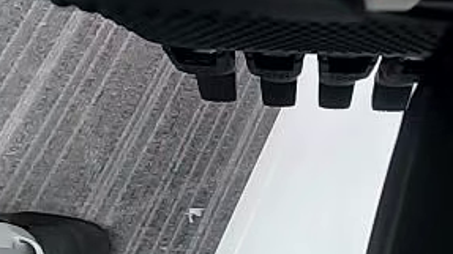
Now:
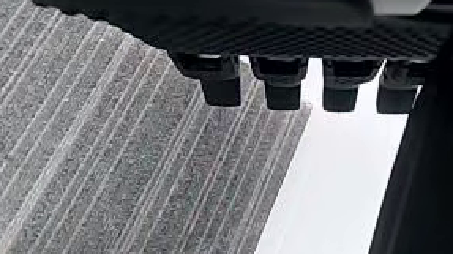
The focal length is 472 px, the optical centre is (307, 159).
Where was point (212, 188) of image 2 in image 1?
[200, 125]
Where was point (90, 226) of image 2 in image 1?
[71, 159]
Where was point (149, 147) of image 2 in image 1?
[132, 79]
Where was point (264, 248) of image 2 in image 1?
[252, 189]
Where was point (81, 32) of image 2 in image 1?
out of view
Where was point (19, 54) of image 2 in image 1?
out of view
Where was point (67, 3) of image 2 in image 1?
on the gripper
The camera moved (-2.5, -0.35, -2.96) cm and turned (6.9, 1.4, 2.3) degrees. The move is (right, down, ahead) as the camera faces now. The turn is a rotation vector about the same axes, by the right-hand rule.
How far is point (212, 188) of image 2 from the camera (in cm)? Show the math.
Same point in image 1: (200, 125)
Lens distortion: small
Without the rotation = (200, 125) rotated by (-6.9, -1.4, -2.3) degrees = (188, 186)
Parallax in x = 188 − 212 = -24 px
Pixels from centre = 188 − 307 = -119 px
Depth = (focal length × move right − pixels from centre × move ahead) / parallax = (472 × (-2.5) − (-119) × (-2.96)) / (-24) = (-1180 − 352.24) / (-24) = -1532.24 / (-24) = 63.8 cm
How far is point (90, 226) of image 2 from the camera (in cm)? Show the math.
Same point in image 1: (71, 159)
Lens distortion: small
Without the rotation = (71, 159) rotated by (-6.9, -1.4, -2.3) degrees = (56, 226)
Parallax in x = 56 − 90 = -34 px
Pixels from centre = 56 − 307 = -251 px
Depth = (focal length × move right − pixels from centre × move ahead) / parallax = (472 × (-2.5) − (-251) × (-2.96)) / (-34) = (-1180 − 742.96) / (-34) = -1922.96 / (-34) = 56.6 cm
